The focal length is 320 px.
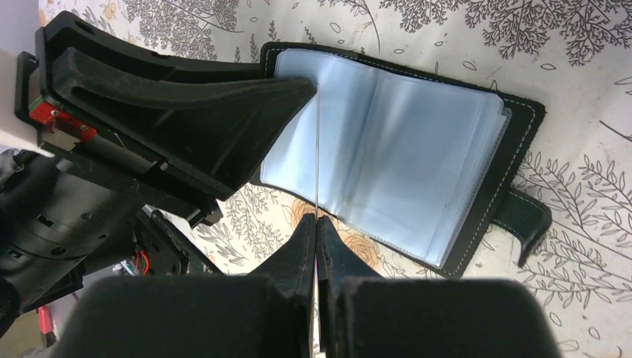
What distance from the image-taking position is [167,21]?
0.276 metres

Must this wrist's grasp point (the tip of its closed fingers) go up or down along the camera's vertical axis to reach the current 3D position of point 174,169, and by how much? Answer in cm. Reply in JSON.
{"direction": "up", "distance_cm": 2.4}

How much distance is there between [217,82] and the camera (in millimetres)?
174

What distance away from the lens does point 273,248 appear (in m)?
0.265

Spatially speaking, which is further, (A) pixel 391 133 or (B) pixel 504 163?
(A) pixel 391 133

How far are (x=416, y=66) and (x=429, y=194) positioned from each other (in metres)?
0.070

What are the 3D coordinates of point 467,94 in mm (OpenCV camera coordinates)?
(72, -43, 156)

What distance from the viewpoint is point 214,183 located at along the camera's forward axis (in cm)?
17.1

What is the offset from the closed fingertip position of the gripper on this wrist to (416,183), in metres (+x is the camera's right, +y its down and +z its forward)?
(0.055, -0.018, 0.029)

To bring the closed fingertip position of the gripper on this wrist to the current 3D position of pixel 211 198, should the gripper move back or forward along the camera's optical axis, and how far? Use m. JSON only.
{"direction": "forward", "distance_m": 0.029}

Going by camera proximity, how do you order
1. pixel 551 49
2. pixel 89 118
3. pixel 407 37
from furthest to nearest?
1. pixel 407 37
2. pixel 551 49
3. pixel 89 118

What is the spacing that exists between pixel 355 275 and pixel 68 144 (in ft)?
0.369

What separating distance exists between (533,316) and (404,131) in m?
0.153

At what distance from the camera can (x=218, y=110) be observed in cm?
15.8

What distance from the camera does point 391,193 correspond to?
18.7cm

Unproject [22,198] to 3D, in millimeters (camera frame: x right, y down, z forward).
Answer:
(-134, 7, 144)

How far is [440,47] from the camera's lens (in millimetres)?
165

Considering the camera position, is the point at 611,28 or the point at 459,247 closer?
the point at 611,28

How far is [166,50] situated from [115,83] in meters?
0.191

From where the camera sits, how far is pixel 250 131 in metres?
0.179

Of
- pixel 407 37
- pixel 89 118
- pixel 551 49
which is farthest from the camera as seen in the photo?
pixel 407 37

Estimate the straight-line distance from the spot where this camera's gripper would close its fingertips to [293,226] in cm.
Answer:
10.2

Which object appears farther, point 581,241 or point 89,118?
point 581,241

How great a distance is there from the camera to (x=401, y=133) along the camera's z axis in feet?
0.584

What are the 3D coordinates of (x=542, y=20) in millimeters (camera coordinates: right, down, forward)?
(98, -71, 140)

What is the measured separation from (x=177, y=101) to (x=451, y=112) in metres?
0.129

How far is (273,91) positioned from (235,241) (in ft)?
0.533
